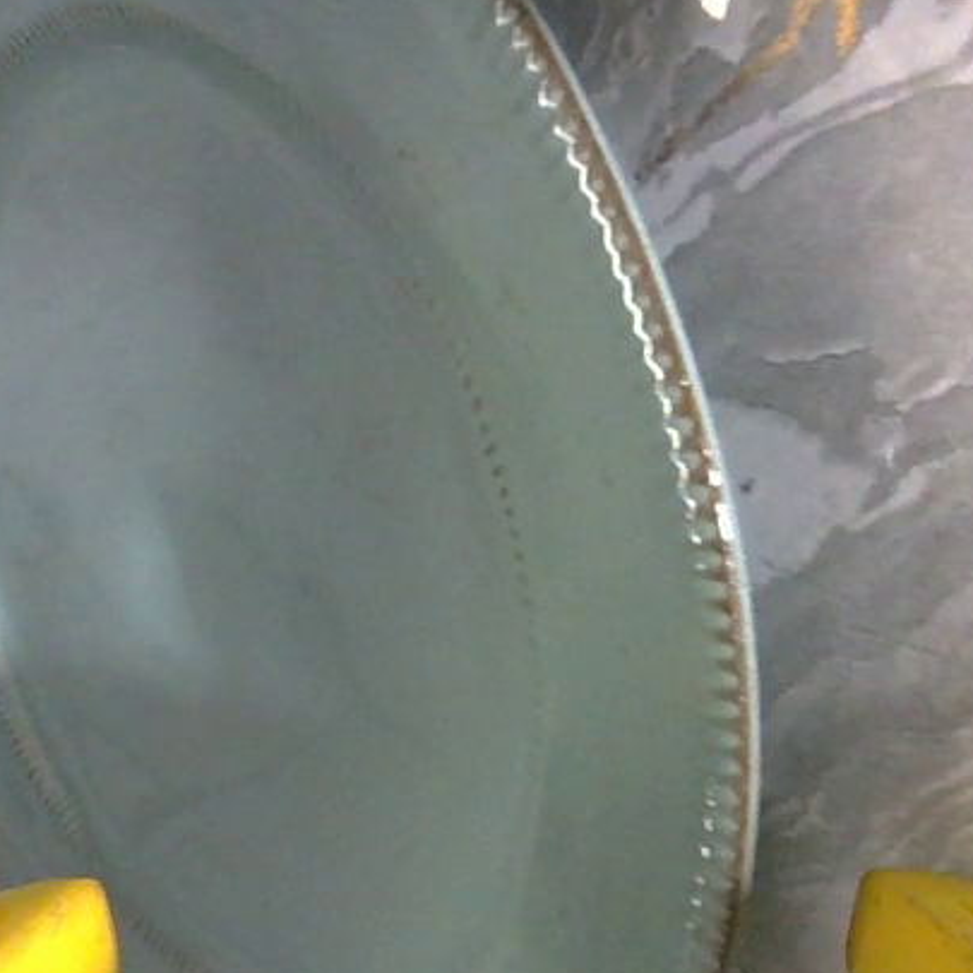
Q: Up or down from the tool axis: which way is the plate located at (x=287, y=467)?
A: You'd move up.
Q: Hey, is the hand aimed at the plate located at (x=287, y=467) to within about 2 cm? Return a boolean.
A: False
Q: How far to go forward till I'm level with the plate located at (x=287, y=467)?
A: 69 mm from the fingertips.
